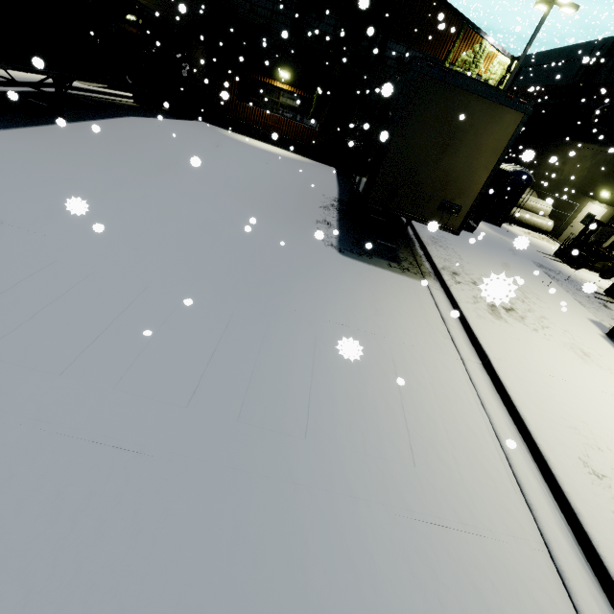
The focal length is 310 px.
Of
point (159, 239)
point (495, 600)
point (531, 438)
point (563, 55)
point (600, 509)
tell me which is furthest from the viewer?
point (563, 55)

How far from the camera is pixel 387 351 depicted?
540cm

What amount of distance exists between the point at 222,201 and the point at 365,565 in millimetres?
8326

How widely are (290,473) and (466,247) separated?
10.8 m

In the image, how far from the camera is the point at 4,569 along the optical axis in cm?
215

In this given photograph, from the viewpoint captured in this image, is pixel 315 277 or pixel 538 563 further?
pixel 315 277

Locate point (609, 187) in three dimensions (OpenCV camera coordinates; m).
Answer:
(16.70, -6.59, 16.94)

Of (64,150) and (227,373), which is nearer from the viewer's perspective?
(227,373)

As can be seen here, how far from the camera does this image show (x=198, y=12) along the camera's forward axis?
17109 millimetres

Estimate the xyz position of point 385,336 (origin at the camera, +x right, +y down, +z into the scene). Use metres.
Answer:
(1.46, 0.55, 5.75)

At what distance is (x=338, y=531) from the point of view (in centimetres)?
295

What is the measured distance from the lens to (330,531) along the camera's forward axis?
2.93 metres

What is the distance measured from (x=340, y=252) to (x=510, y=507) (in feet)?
20.1

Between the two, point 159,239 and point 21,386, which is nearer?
point 21,386

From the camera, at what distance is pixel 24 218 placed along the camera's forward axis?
5359mm

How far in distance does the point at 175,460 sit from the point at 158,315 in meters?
2.21

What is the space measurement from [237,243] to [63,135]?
6.89 meters

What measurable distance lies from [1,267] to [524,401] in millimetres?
8070

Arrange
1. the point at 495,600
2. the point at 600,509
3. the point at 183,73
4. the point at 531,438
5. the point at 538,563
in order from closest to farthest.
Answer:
1. the point at 495,600
2. the point at 538,563
3. the point at 600,509
4. the point at 531,438
5. the point at 183,73

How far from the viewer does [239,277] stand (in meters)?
5.85

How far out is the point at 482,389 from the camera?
5.23 meters

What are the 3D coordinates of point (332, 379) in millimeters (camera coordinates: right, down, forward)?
(372, 1059, 4488)

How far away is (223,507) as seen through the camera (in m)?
2.83
